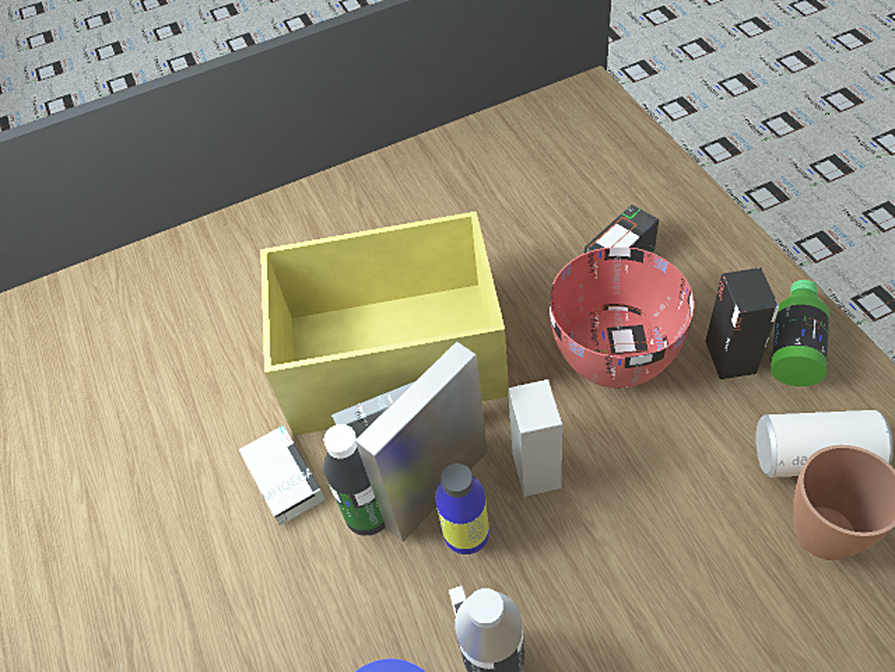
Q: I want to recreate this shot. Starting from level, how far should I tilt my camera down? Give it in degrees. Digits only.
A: 53
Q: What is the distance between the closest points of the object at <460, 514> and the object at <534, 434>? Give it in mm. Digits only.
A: 50
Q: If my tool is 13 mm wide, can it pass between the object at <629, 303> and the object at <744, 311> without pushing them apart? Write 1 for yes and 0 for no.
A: 1
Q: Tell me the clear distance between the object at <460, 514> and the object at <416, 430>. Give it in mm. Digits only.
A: 21
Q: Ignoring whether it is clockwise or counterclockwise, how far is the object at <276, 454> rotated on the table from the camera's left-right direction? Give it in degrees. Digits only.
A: 59
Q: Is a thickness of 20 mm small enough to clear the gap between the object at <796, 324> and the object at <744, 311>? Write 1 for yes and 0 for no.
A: 0
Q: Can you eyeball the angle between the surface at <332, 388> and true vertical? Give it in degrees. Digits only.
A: 0
